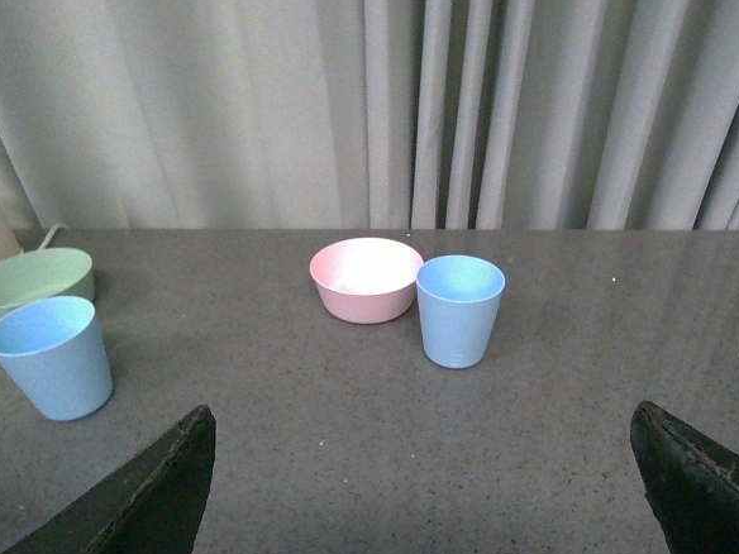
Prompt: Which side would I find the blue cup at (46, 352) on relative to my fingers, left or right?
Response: Left.

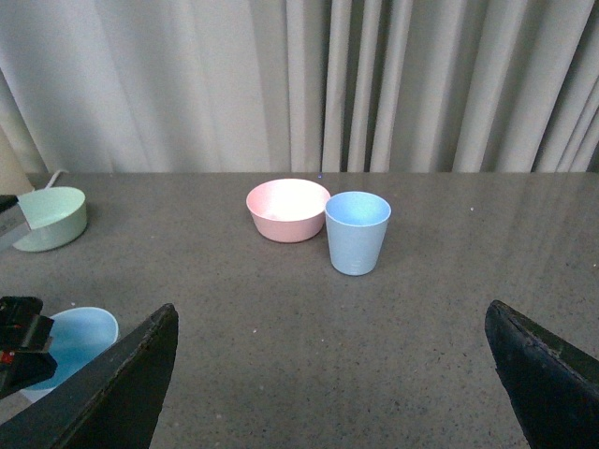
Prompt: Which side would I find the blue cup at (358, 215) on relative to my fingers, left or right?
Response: Right.

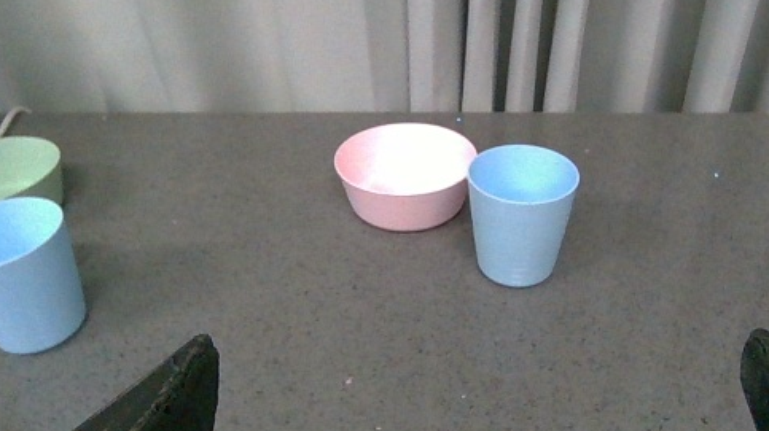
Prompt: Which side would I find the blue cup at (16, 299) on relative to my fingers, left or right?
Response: Left.

